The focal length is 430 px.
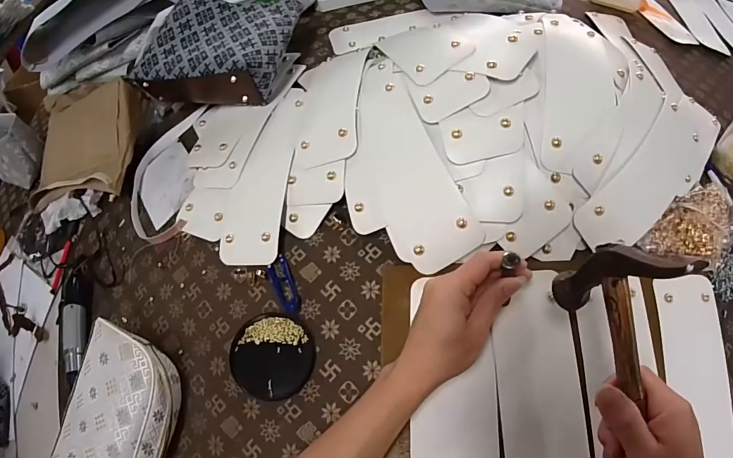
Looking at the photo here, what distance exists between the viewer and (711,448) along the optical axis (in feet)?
0.98

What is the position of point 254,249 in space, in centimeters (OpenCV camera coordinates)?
(-13.9, 2.3, 52.4)

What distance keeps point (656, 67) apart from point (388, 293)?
0.58 metres

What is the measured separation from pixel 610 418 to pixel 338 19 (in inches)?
30.83

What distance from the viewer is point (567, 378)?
38.4cm

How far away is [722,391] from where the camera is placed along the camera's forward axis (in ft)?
1.06

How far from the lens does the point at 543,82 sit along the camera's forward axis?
0.45 meters

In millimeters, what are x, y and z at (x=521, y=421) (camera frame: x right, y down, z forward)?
(146, 188, 372)

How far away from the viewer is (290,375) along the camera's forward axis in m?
0.45

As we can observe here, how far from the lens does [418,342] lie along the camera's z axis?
36.9 centimetres

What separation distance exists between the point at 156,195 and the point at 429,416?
50.1 cm

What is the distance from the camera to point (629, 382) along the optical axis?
0.832 ft

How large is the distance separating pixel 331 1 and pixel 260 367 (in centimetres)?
68.0

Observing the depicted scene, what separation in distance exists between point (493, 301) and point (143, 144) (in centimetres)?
60.4

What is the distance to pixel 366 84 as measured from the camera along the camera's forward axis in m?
0.56

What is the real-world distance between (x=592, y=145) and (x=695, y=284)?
0.21 meters

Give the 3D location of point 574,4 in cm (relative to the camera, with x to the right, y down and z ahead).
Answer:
(40.0, -48.1, 73.4)

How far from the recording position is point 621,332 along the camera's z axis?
0.854 ft
